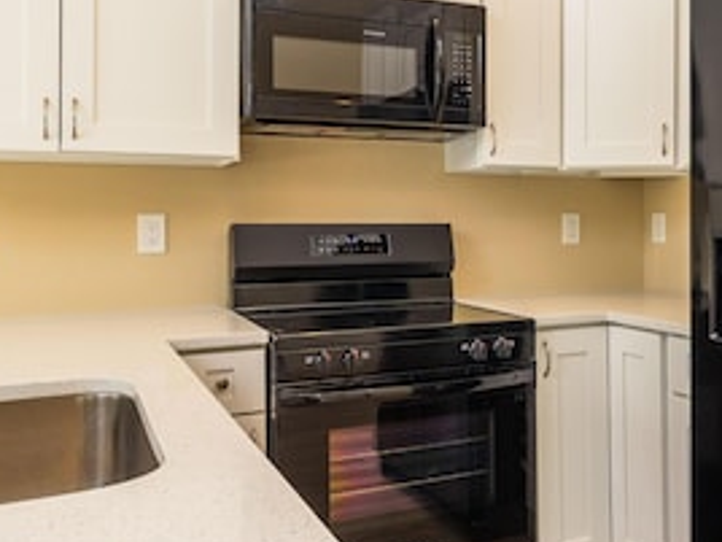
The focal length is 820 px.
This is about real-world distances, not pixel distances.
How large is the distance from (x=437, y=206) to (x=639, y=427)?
1.04 meters

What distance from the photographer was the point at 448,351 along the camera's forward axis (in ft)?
7.58

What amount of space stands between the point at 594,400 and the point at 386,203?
97 cm

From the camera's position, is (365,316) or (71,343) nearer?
(71,343)

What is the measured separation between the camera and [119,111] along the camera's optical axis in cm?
232

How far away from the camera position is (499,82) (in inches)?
103

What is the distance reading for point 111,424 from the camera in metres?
1.58

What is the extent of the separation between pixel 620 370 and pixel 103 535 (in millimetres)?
1932

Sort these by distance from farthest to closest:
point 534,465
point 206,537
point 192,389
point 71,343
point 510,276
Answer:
1. point 510,276
2. point 534,465
3. point 71,343
4. point 192,389
5. point 206,537

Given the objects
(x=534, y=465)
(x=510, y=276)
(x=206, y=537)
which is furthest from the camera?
(x=510, y=276)

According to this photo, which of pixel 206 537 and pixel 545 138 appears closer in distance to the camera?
pixel 206 537

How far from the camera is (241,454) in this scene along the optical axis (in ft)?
3.65

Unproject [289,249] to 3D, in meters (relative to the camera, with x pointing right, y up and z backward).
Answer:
(-0.21, 0.08, -2.71)

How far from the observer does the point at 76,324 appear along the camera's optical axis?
93.7 inches

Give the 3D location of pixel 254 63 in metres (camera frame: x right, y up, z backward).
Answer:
(-0.28, 0.58, -2.30)

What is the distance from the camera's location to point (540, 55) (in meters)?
2.65

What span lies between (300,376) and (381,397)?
0.23m

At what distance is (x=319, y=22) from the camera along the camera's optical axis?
2.34 meters

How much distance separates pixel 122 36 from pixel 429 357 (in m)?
1.21

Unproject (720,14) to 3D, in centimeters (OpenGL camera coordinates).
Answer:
(80, 57, -168)

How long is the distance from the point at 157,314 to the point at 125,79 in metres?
0.70

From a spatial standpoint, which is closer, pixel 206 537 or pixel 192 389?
pixel 206 537

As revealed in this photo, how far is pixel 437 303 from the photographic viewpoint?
112 inches
